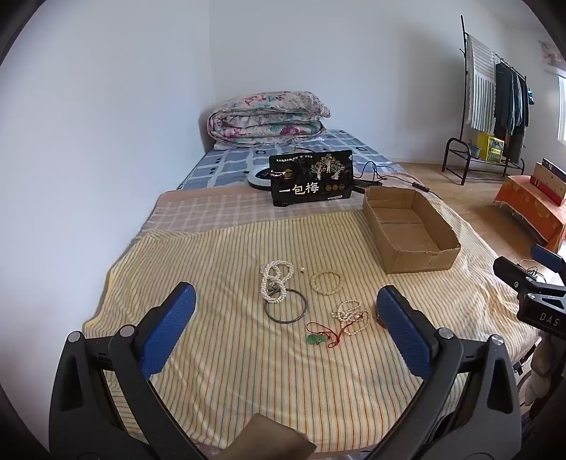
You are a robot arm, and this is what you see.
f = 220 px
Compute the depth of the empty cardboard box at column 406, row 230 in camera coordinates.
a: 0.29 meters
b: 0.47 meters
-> b
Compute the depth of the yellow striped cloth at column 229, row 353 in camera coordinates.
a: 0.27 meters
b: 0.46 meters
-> a
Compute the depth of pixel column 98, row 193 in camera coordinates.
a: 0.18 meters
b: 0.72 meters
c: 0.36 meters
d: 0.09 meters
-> c
